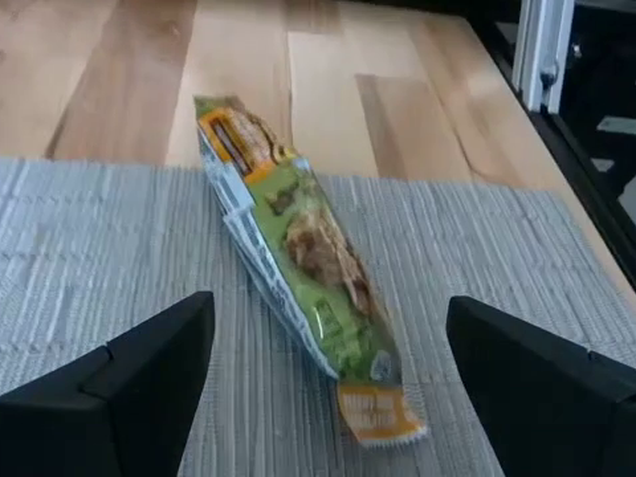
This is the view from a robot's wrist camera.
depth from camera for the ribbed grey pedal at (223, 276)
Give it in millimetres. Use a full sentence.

I can't see the ribbed grey pedal here.

Can you see the tan-green-orange bar?

yes

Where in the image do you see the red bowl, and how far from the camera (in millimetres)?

I can't find the red bowl in this picture.

